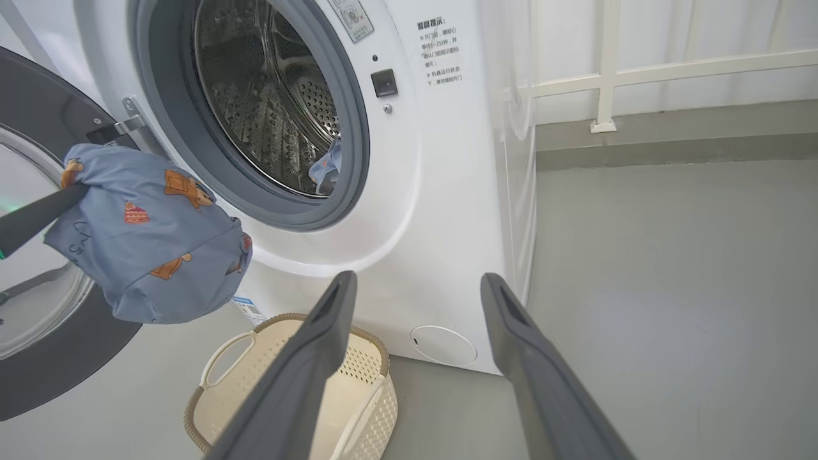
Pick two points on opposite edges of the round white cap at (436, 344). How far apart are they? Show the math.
Actual size ≈ 11.3 cm
Edges: (409, 336), (477, 356)
Size in pixels = √((477 − 409)² + (356 − 336)²) = 71 px
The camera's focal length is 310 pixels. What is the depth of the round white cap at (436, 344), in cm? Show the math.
Depth = focal length × actual size ÷ size in pixels = 310 × 11.3 ÷ 71 = 49.3 cm
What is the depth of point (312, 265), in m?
0.52
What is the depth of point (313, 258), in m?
0.51
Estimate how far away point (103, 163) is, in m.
0.26
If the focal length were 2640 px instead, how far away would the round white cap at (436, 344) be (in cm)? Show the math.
Depth = focal length × actual size ÷ size in pixels = 2640 × 11.3 ÷ 71 = 420.2 cm
